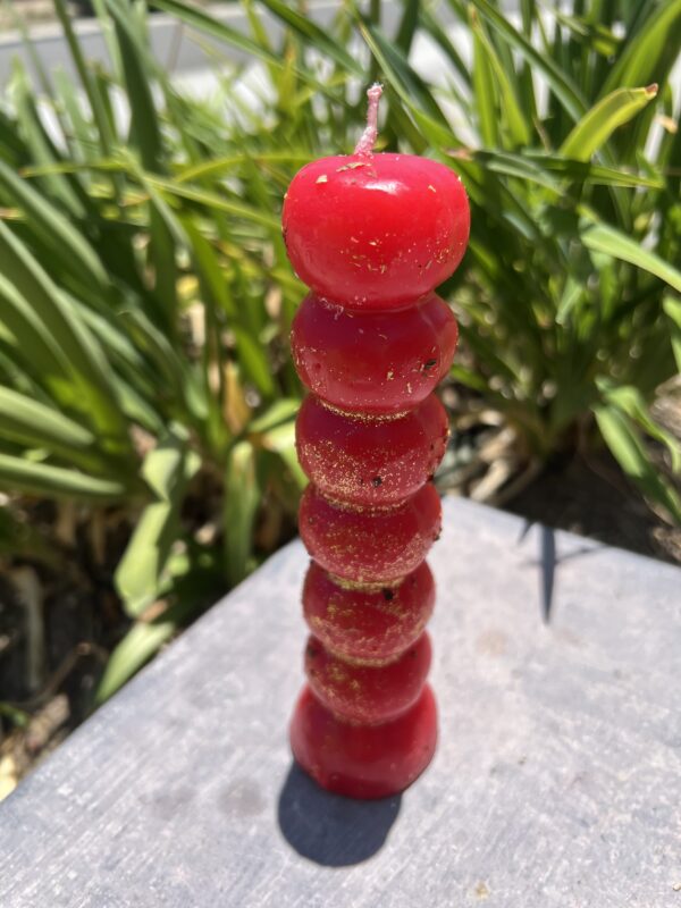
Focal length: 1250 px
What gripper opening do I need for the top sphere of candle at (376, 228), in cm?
That'd be about 4.2 centimeters.
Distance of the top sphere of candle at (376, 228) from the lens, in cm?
I'd estimate 27.9 centimeters.
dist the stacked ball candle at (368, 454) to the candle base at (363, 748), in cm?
Best guess: 10.8 centimeters.
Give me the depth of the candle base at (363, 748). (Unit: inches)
About 14.6 inches.
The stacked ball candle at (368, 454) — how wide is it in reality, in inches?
I'd say 1.4 inches.
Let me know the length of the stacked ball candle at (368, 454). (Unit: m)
Looks like 0.175 meters.
